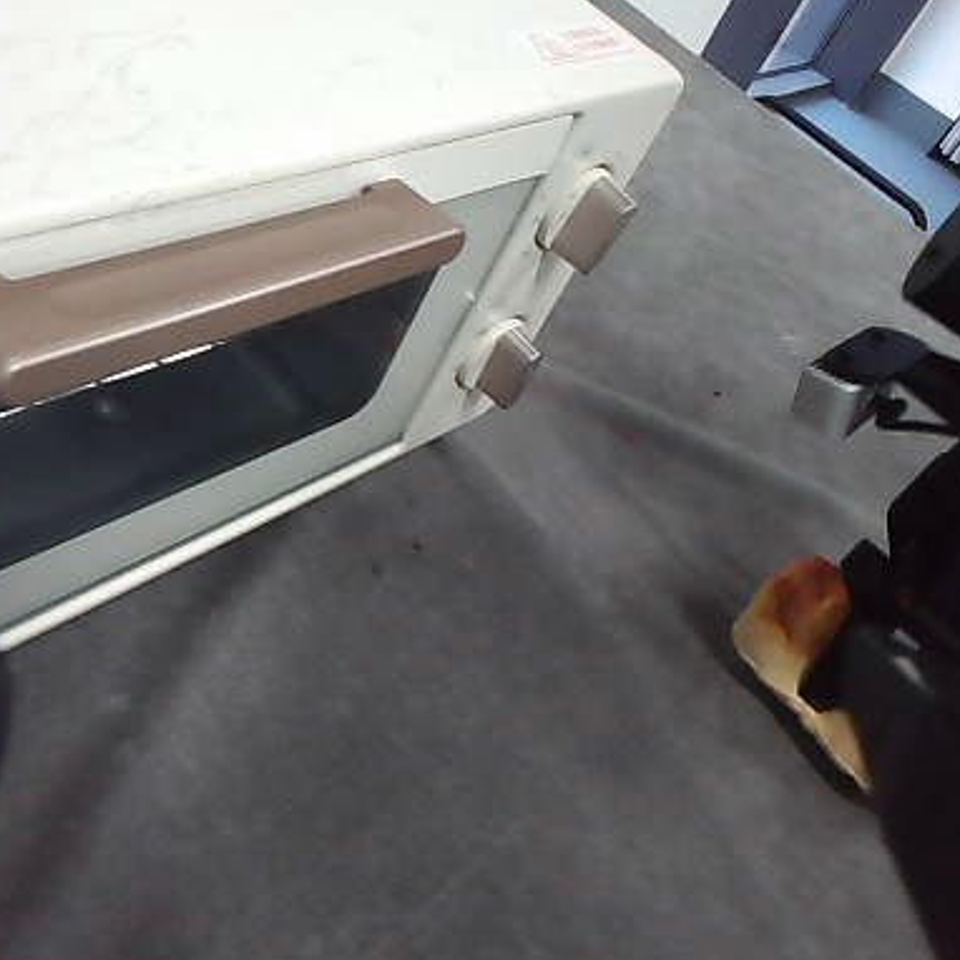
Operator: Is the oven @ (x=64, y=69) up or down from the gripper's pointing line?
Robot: It's up.
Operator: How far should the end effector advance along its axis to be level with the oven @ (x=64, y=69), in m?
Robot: About 0.164 metres, forward only.
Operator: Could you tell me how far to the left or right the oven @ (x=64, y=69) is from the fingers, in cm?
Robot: About 8.4 centimetres to the left.
